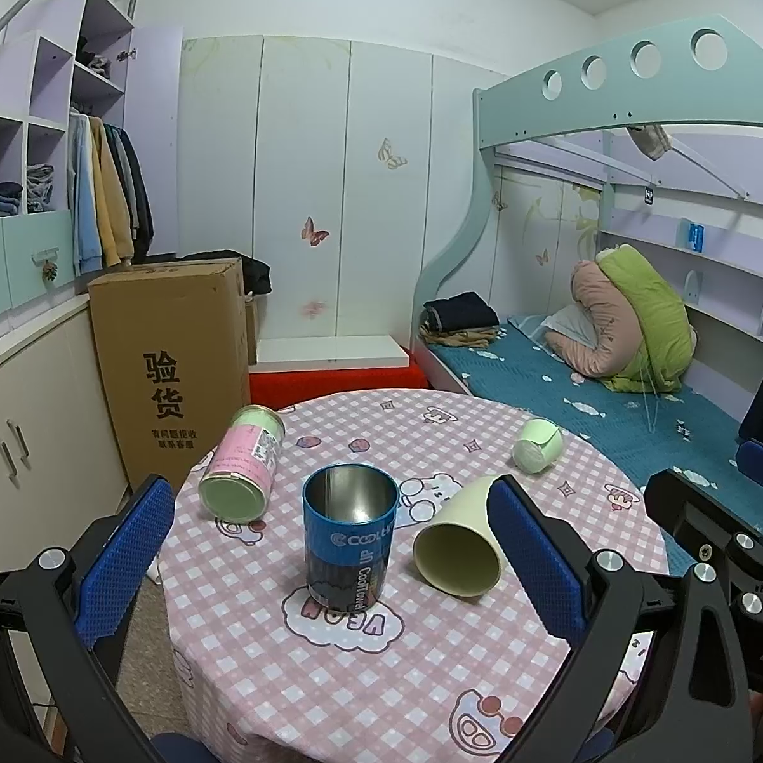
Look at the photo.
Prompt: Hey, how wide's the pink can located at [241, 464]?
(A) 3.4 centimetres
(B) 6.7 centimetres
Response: (B)

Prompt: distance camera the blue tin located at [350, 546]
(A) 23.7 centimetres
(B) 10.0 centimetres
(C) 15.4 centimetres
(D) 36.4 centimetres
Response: (A)

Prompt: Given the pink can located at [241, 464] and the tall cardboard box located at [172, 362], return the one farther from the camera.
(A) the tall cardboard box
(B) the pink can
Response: (A)

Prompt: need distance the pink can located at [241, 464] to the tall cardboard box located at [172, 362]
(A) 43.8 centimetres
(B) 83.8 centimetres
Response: (B)

